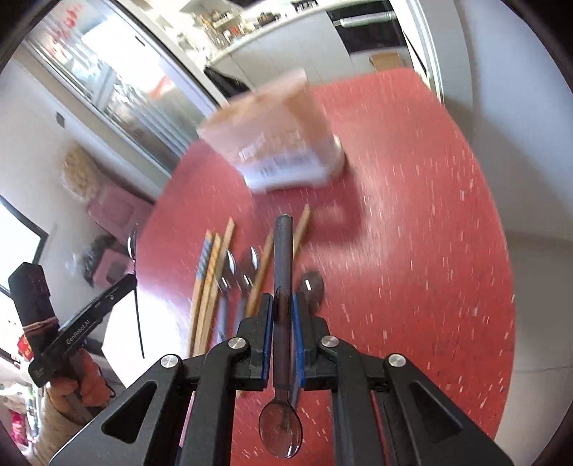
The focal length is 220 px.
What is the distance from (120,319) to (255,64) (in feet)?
7.265

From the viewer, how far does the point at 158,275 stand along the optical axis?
40.9 cm

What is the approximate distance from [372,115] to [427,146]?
0.423 ft

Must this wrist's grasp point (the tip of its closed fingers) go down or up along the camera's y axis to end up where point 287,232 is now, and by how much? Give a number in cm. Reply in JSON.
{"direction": "up", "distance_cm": 4.4}

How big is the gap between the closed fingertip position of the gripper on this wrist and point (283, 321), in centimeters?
1.8

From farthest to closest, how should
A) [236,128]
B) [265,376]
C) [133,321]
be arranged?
[133,321] > [236,128] > [265,376]

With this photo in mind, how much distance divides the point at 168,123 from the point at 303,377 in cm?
101.1

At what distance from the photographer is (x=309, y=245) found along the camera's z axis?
257 mm

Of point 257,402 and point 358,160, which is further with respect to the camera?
point 358,160

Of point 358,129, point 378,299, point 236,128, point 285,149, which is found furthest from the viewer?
point 358,129

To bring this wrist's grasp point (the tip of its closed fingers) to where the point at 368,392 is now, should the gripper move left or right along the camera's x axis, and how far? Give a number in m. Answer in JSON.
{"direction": "right", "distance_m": 0.024}

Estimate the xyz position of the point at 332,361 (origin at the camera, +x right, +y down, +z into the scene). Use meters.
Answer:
(0.019, 0.042, 0.071)

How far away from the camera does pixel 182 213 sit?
470 millimetres

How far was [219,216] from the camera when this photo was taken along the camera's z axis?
0.383 metres

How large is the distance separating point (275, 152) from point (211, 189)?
0.236 metres

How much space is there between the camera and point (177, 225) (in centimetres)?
46.0

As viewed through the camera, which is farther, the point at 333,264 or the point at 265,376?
the point at 333,264

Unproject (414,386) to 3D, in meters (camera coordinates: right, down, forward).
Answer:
(0.043, 0.046, 0.050)

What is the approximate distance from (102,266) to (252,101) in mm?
1553

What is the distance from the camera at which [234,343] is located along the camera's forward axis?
0.253ft

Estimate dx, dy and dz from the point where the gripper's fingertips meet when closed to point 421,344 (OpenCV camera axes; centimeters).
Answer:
(12.1, 5.0, 1.9)

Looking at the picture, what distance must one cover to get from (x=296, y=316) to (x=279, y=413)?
0.186 feet

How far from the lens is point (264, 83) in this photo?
69.23 inches

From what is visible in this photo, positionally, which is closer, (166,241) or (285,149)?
(285,149)

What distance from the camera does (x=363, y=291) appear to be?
0.658ft

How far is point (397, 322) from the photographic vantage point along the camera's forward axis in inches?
6.66

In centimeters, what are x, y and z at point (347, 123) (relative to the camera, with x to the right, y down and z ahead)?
(11.6, -21.3, 33.1)
